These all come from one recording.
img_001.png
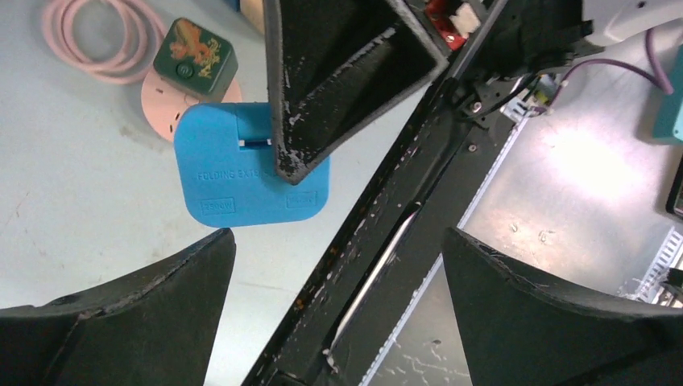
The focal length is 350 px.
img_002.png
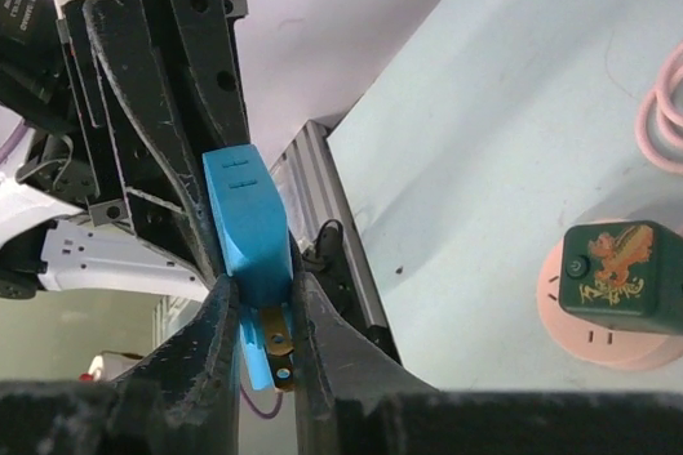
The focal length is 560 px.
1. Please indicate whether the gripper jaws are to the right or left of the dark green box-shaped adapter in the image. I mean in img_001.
Right
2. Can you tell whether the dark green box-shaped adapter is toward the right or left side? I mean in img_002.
Right
